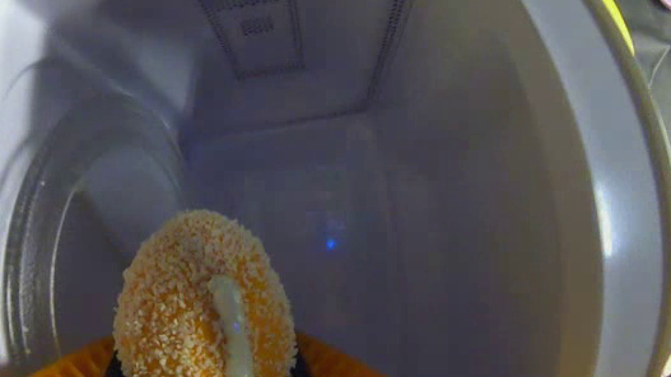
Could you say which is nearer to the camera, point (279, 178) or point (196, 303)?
point (196, 303)

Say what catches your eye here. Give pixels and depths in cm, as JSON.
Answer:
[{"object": "crumbed food", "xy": [204, 339], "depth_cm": 9.4}]

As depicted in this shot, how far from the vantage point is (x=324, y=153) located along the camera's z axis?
350mm

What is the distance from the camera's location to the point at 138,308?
0.10 meters

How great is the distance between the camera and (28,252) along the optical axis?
100 mm

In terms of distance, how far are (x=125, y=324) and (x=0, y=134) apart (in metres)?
0.08

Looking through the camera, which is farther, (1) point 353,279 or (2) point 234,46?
(1) point 353,279

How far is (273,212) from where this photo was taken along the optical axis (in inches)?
13.75

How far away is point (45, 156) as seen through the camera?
117mm

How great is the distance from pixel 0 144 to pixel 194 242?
71mm

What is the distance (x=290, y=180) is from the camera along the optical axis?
0.35m

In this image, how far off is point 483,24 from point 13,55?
16.7 cm

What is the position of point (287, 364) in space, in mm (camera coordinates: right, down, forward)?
(-11, 58, 107)

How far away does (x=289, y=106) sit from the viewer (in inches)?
11.92

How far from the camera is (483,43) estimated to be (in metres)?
0.14

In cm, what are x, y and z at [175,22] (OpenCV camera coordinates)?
(-6.5, -8.3, 15.2)

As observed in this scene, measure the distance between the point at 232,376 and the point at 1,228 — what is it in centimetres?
8.4

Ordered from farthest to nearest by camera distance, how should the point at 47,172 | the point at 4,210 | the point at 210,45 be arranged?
1. the point at 210,45
2. the point at 47,172
3. the point at 4,210
